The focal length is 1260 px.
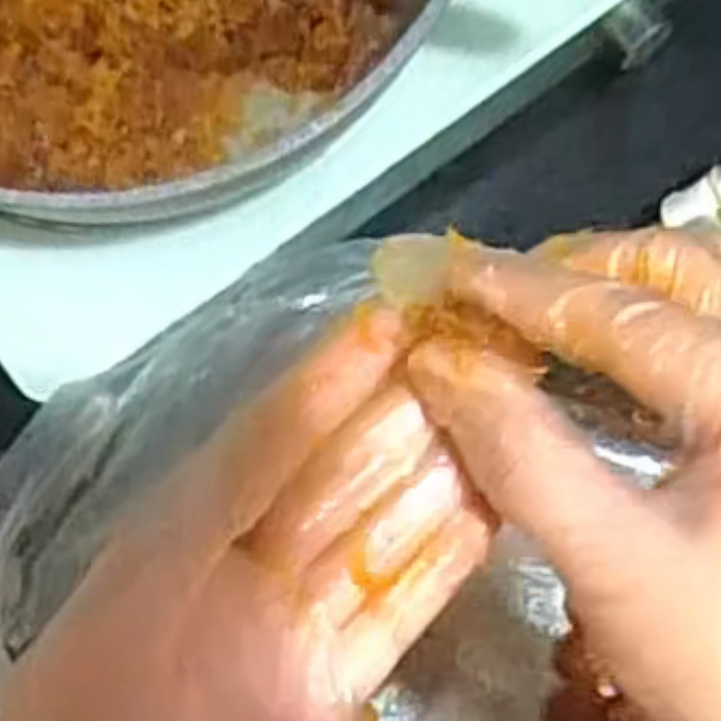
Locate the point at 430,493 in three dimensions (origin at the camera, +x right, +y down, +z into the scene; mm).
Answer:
(16, 30, 284)

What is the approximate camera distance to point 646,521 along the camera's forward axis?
252 millimetres

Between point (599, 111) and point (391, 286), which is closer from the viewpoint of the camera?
point (391, 286)

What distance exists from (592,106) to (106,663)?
0.423 metres

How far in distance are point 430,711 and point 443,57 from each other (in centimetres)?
26.7

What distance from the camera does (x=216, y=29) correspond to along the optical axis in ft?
1.666

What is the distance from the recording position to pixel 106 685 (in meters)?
0.234

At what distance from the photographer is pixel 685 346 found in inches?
9.99

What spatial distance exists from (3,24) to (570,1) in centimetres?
22.9

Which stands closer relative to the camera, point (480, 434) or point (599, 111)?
point (480, 434)

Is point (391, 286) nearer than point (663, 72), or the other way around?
point (391, 286)

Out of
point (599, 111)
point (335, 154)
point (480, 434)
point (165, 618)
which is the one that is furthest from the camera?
point (599, 111)

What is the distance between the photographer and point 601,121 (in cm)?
58.5

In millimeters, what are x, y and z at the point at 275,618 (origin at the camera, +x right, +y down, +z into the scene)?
(-19, 57, 273)

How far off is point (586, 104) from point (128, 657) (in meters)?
0.420

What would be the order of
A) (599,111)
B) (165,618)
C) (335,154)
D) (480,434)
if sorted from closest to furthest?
(165,618)
(480,434)
(335,154)
(599,111)

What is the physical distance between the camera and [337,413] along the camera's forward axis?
0.283m

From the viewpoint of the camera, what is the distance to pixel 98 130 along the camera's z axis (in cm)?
48.5

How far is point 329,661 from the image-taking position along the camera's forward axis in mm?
276

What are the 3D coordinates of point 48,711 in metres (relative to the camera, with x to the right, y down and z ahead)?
(-0.059, 0.066, 0.230)

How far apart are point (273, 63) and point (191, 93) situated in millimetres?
38

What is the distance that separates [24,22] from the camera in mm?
487

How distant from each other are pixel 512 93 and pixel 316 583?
1.037ft
